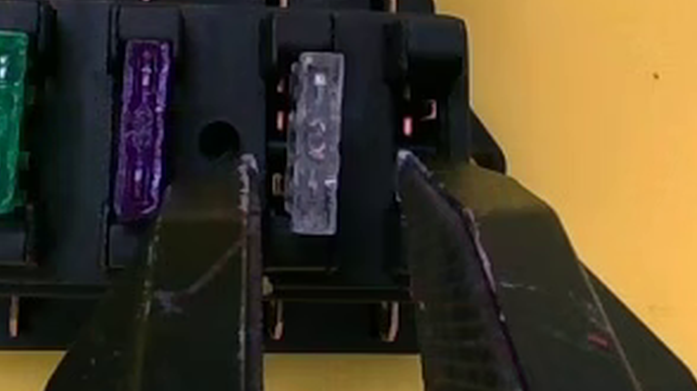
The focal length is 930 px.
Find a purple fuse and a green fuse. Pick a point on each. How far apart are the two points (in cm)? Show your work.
Purple fuse: at (141, 143), depth ≈ 11.3 cm
Green fuse: at (1, 152), depth ≈ 10.9 cm
Gap in the image plane ≈ 1.6 cm
Depth gap = 11.3 − 10.9 = 0.4 cm
Total distance = √(gap in the image plane² + depth gap²) = √(1.6² + 0.4²) = 1.6 cm
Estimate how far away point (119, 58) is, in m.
0.117
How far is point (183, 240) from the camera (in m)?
0.078
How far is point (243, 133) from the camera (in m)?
0.117
